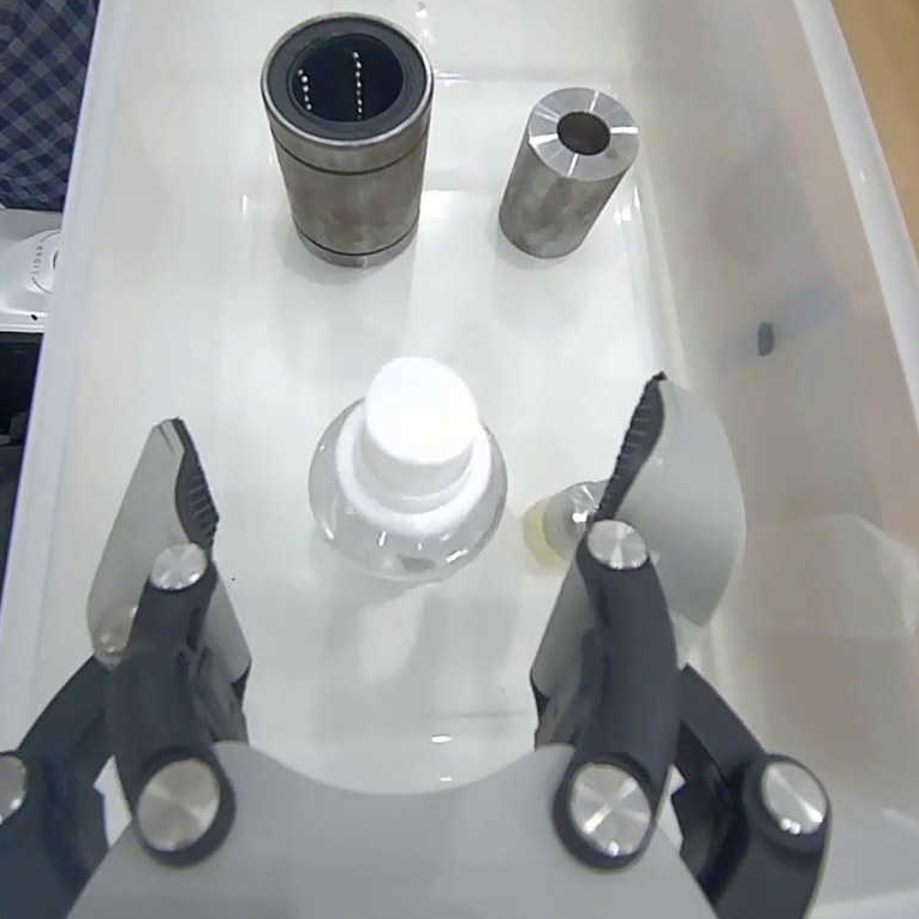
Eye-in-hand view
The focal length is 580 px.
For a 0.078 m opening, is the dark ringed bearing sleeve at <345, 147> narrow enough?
yes

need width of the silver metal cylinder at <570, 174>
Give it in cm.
approximately 3.6 cm

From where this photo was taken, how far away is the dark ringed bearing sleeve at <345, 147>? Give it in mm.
approximately 163 mm

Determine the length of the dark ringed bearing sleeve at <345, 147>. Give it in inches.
approximately 3.1 in

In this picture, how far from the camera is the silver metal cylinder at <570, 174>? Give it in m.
approximately 0.185 m

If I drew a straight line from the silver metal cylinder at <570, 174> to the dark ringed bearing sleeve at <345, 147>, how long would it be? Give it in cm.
approximately 7.4 cm

